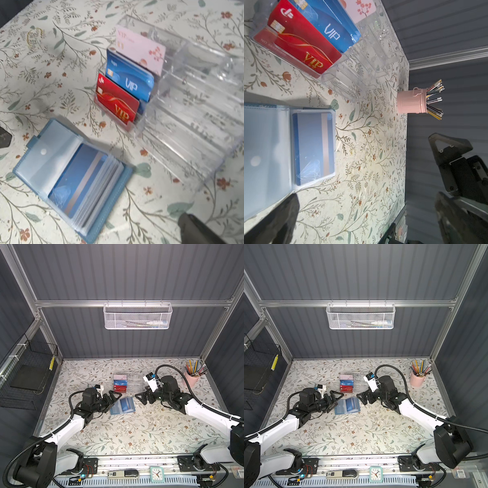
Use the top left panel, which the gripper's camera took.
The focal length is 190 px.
From the lens, the red VIP card located at (118, 105) is about 0.30 metres away.
The real-world distance between the red VIP card located at (118, 105) and the slate-blue card holder located at (114, 200) is approximately 0.13 metres.
From the lens, the slate-blue card holder located at (114, 200) is about 0.26 metres away.
In this photo, of the blue credit card located at (76, 182) and the spot at (51, 134), the more distant one is the spot at (51, 134).
The real-world distance between the pink-white card located at (141, 49) and the blue credit card located at (76, 182) is approximately 0.19 metres.
The estimated depth of the spot at (191, 164) from the camera is 0.28 metres.
Measured from the camera, the pink-white card located at (141, 49) is 0.27 metres away.
Between the spot at (101, 176) and the spot at (84, 29), the one that comes first in depth is the spot at (101, 176).
